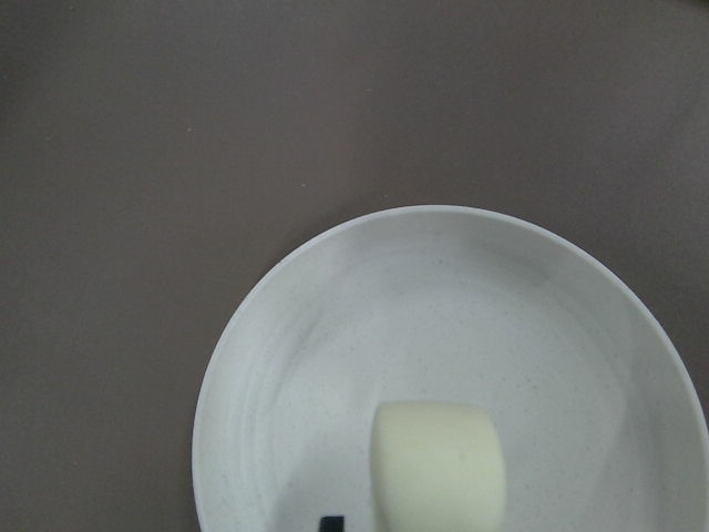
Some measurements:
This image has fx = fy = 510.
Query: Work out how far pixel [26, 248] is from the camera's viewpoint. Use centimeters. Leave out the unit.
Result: 29.9
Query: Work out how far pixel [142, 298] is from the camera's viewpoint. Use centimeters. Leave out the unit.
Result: 27.3
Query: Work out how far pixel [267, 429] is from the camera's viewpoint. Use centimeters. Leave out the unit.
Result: 23.0
